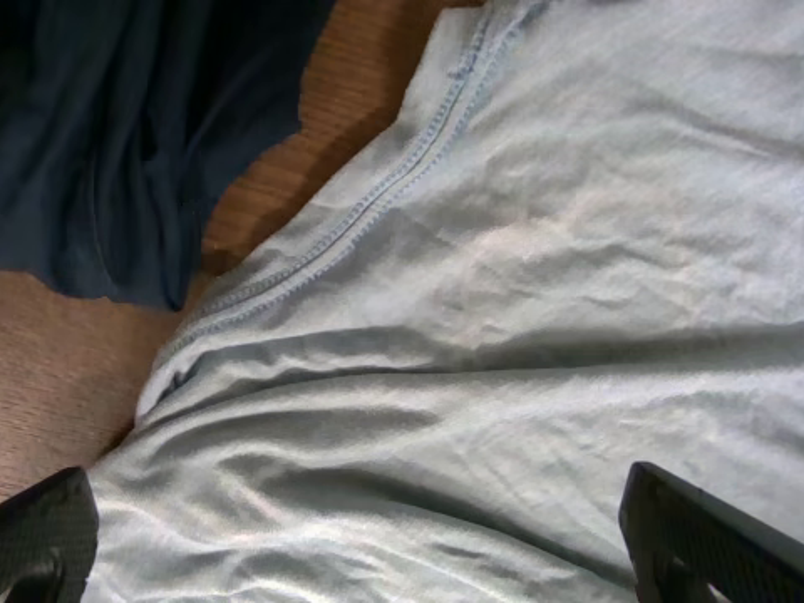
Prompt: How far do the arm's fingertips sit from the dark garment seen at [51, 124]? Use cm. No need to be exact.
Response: About 12 centimetres.

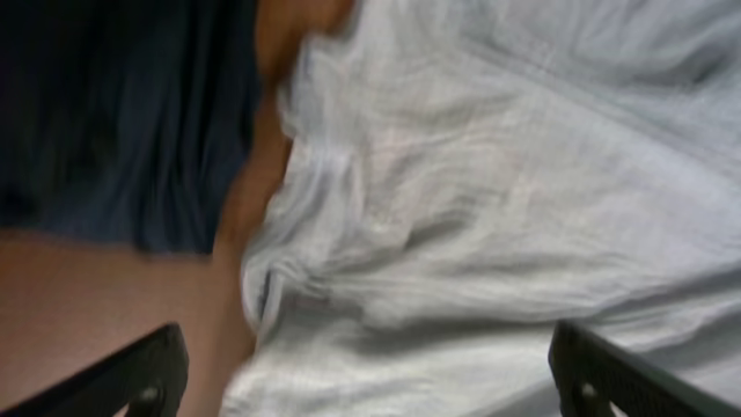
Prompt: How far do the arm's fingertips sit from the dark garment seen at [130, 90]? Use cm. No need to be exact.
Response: About 16 centimetres.

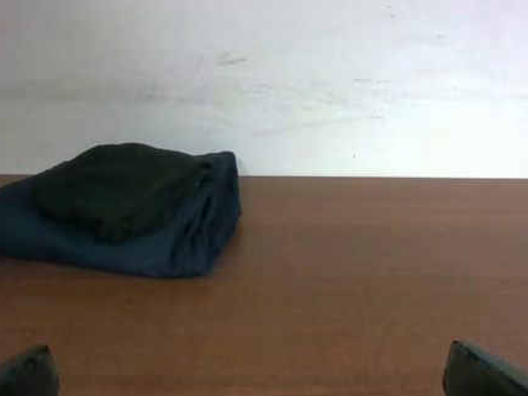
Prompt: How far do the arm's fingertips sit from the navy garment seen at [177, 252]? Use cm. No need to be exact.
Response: About 31 centimetres.

